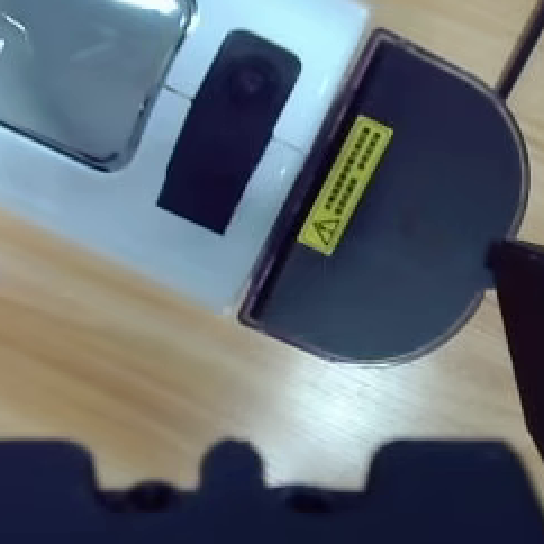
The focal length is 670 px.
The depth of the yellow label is 21.5 centimeters.
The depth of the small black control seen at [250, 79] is 16.3 centimeters.
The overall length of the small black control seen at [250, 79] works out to 4.7 centimeters.
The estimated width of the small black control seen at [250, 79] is 2.0 centimeters.
